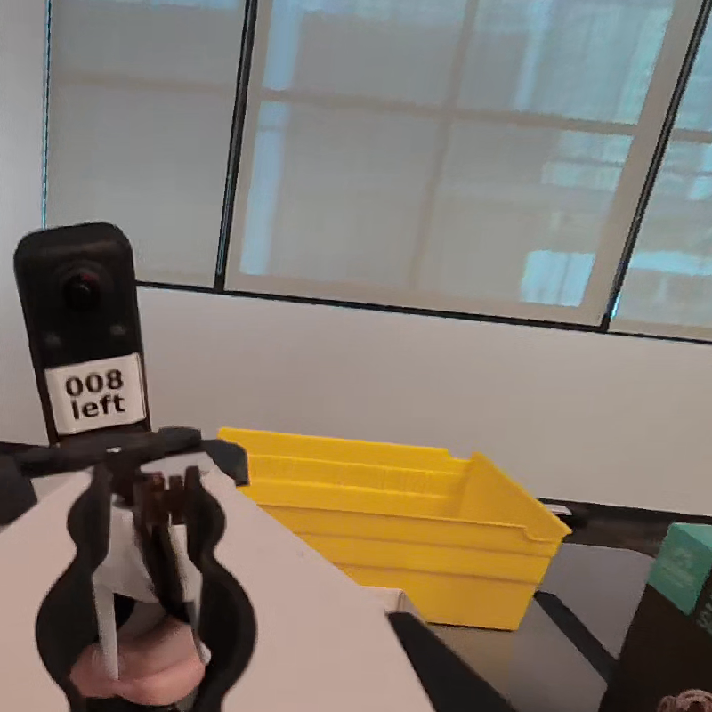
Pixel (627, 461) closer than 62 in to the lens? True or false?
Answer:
False
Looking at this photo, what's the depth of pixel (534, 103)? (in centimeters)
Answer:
The depth is 319.5 cm.
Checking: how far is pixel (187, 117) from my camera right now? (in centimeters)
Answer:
Estimated at 291.8 cm.
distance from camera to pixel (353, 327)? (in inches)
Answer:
About 121.9 in from the camera.
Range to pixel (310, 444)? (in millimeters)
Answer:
Depth: 774 mm.
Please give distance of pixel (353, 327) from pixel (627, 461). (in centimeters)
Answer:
Just about 130.7 cm.
